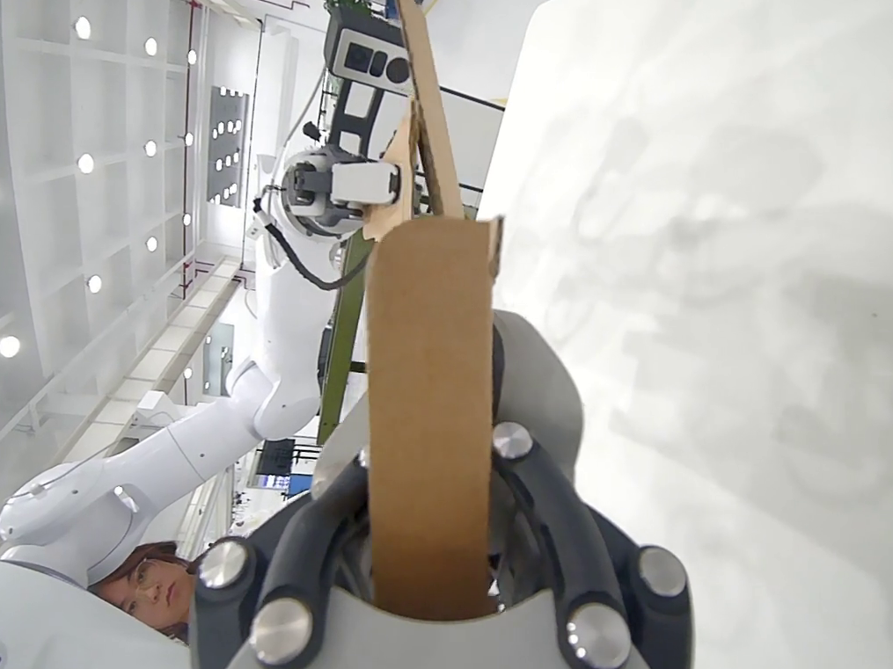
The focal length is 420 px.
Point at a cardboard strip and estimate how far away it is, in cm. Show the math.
Location: (429, 389)
Edge pixels: (366, 296), (491, 298)
Apparent size = √((491 − 366)² + (298 − 296)²) = 125 px
Physical size ≈ 2.3 cm
Depth = focal length × physical size ÷ apparent size = 420 × 2.3 ÷ 125 = 7.7 cm
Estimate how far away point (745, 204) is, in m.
0.23
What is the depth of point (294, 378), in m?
0.51
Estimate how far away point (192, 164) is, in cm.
604.8
